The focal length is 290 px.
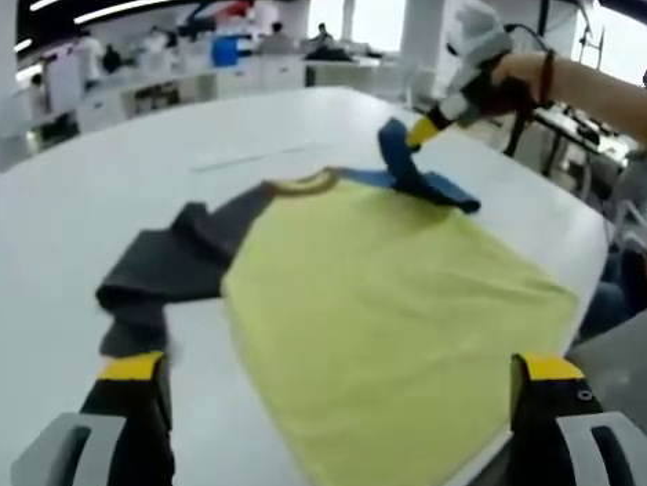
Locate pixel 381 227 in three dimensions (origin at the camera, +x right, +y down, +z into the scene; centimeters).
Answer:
(7.6, -2.1, 38.0)

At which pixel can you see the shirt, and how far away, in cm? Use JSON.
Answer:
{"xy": [396, 325], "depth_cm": 26.4}

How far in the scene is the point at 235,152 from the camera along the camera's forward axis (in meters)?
0.56

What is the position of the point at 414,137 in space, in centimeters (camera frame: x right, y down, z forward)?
(10.6, -12.4, 31.7)

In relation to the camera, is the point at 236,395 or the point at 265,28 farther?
the point at 265,28

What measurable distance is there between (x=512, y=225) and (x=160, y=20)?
21.717 feet

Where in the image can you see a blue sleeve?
(431,178)

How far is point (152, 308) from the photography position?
26.1 centimetres

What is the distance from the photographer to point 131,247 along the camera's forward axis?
0.32 m

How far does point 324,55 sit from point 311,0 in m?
4.50

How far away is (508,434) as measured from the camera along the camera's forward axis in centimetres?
16.8

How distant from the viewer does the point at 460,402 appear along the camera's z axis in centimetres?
19.8

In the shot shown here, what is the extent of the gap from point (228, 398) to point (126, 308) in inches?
6.12

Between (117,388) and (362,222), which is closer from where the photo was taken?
(117,388)

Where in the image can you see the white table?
[10,311]

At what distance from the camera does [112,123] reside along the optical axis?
1.67 meters

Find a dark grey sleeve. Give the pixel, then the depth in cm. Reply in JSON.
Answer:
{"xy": [170, 263], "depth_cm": 31.0}

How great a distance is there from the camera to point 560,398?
0.191ft

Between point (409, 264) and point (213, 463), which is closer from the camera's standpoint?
point (213, 463)

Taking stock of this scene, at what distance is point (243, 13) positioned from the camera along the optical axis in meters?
4.53

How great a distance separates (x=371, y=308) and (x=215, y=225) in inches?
8.74
